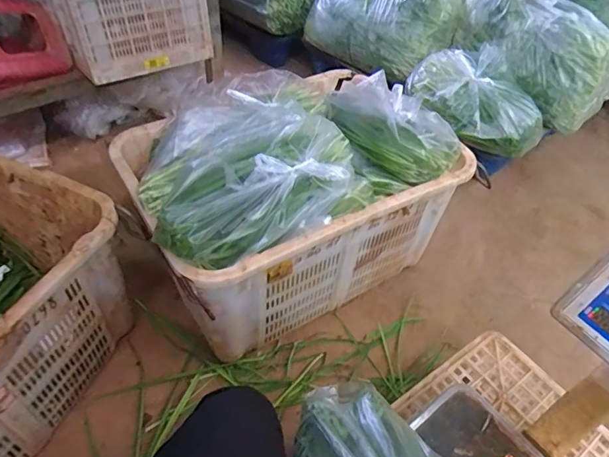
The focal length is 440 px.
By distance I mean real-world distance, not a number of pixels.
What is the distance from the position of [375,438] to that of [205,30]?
47.81 inches

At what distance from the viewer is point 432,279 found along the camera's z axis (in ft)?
3.836

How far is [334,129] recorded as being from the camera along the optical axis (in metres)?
0.842

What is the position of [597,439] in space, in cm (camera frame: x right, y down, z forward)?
(50.0, 36.0, 74.3)

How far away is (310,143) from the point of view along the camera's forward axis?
798 mm

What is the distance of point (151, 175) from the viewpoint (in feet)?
2.711

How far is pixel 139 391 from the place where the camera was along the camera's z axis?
94.3cm

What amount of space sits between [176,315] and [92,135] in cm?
81.9

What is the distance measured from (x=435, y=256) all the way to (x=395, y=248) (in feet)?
0.864

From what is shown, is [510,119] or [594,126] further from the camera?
[594,126]

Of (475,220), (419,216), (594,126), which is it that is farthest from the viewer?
(594,126)

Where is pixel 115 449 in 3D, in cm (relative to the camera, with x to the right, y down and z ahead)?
(-36.4, 42.8, 87.6)

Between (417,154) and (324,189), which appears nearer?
(324,189)

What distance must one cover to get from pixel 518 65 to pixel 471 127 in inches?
12.37

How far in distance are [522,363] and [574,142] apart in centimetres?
114.2

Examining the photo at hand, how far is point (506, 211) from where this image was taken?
1.359 m

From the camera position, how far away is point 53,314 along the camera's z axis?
756 millimetres

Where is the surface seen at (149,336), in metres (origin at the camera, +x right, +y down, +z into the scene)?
(-0.349, 0.244, 1.020)

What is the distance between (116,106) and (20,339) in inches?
40.44

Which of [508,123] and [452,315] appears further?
[508,123]

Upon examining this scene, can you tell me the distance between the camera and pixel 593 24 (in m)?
1.256

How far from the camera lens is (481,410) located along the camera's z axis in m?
0.674

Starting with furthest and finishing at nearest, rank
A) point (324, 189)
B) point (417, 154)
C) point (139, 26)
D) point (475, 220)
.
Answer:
1. point (475, 220)
2. point (139, 26)
3. point (417, 154)
4. point (324, 189)
